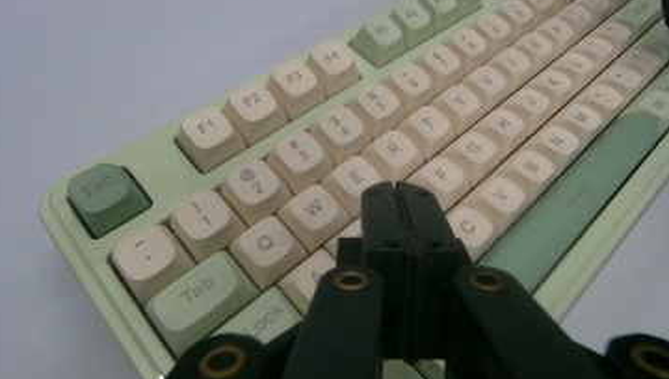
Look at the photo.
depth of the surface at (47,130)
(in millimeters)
Close to 187 mm.
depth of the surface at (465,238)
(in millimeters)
Close to 127 mm.
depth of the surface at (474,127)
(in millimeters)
Close to 157 mm.
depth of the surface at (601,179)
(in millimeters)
Close to 143 mm.
